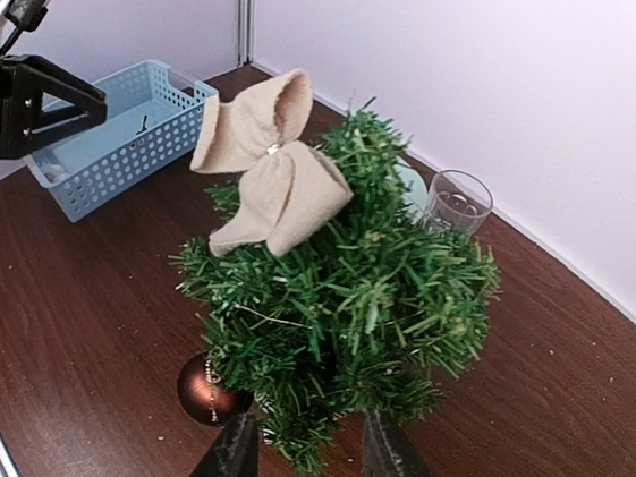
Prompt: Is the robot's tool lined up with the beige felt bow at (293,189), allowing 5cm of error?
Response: Yes

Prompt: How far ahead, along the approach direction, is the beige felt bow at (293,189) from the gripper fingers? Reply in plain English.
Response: Looking down the gripper's axis, the fingertips are behind the beige felt bow at (293,189) by 9.7cm.

